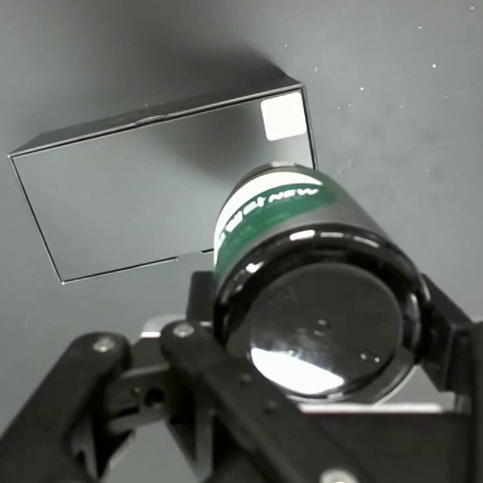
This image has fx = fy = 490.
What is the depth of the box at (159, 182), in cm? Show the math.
True span ≈ 19.8 cm
Edges: (35, 221), (311, 136)
Span in pixels = √((311 − 35)² + (221 − 136)²) = 289 px
Depth = focal length × true span ÷ span in pixels = 490 × 19.8 ÷ 289 = 33.6 cm
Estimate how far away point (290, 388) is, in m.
0.146
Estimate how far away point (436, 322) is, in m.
0.139
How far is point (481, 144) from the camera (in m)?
0.409
